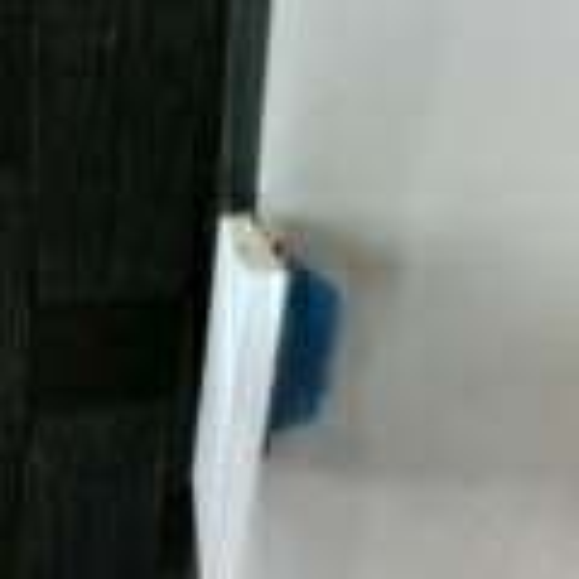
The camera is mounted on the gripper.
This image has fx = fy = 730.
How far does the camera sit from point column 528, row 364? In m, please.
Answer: 0.126m
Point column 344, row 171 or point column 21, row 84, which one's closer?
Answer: point column 344, row 171
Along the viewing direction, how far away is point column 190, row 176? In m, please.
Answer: 0.163m
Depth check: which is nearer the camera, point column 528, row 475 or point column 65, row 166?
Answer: point column 528, row 475
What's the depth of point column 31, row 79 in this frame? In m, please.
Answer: 0.145m
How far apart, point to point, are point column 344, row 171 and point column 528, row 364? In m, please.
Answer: 0.046m
